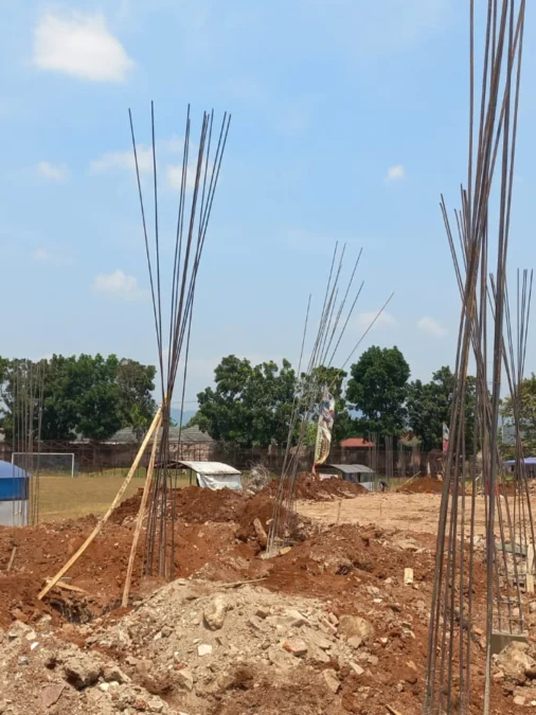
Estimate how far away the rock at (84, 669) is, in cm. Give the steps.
Endpoints: (62, 671), (103, 671)
Physical size ≈ 23.0 cm
Size in the image = 103 − 62 = 41 px
Focal length ≈ 890 px
Distance = focal length × physical size ÷ size in the image = 890 × 23.0 ÷ 41 = 499.3 cm
